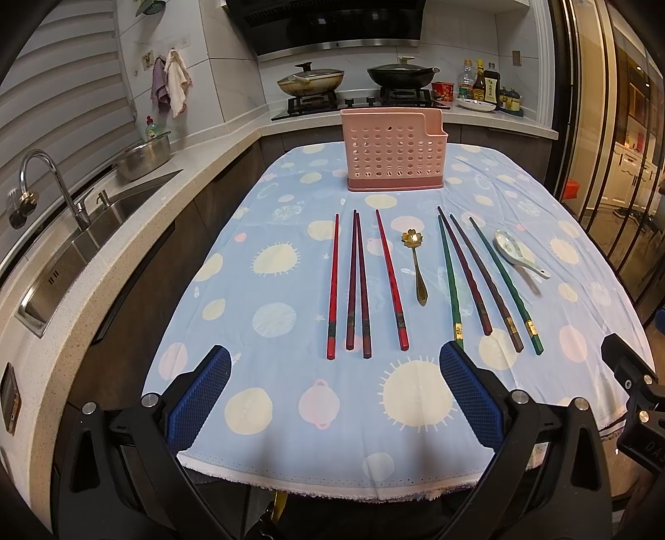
What's the range from the camera to the spot at 411,374, in cm? Tell me briefly.
The spot at 411,374 sits about 20.3cm away.
whats closer to the camera the spot at 299,290 or the spot at 476,134
Tell me briefly.
The spot at 299,290 is nearer the lens.
What's the as-the-crow-flies distance from the spot at 254,470 to the spot at 324,206, in cm? Tell me briefly.
Around 38.5cm.
closest to cam between the spot at 254,470 and the spot at 324,206? Tell me briefly.
I'd say the spot at 254,470.
